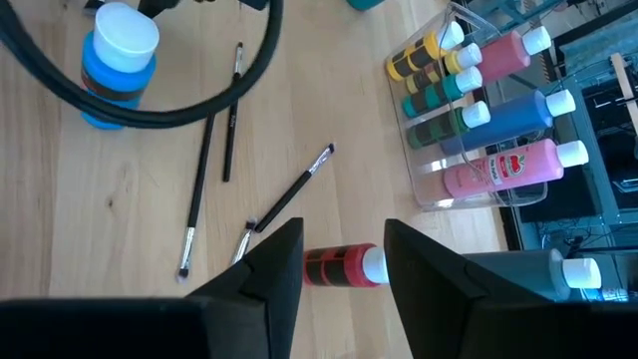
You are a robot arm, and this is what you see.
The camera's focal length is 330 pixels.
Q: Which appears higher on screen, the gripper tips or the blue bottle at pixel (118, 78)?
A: In the image, the blue bottle at pixel (118, 78) appears higher than the gripper tips.
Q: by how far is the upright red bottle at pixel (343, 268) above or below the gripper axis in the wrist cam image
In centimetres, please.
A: The upright red bottle at pixel (343, 268) is 10 centimetres down.
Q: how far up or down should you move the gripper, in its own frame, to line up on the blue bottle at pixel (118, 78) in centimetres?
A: The blue bottle at pixel (118, 78) is 4 centimetres up.
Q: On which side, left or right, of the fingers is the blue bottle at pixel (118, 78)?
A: From what I can see, left.
